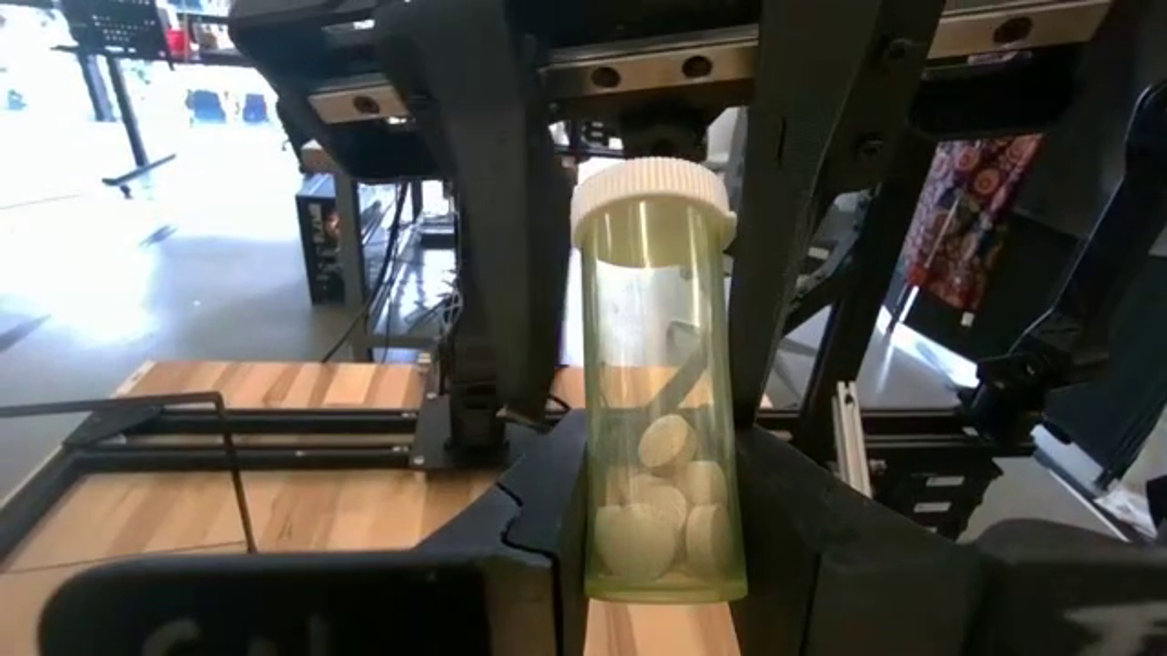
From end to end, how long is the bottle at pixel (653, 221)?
about 2.5 in
